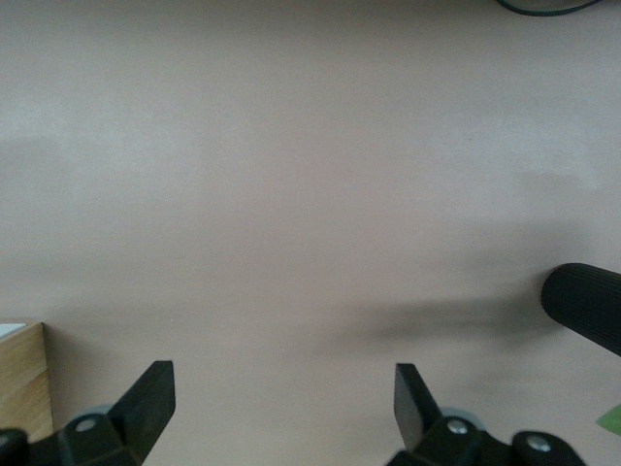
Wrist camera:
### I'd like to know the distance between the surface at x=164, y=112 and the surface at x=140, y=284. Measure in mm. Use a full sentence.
The estimated distance from the surface at x=140, y=284 to the surface at x=164, y=112 is 254mm.

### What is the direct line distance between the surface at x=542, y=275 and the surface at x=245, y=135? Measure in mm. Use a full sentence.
The actual distance between the surface at x=542, y=275 and the surface at x=245, y=135 is close to 490mm.

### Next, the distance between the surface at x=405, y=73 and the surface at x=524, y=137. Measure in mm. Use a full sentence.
The actual distance between the surface at x=405, y=73 and the surface at x=524, y=137 is close to 197mm.

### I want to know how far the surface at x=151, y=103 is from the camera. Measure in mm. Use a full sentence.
The surface at x=151, y=103 has a depth from the camera of 524mm.

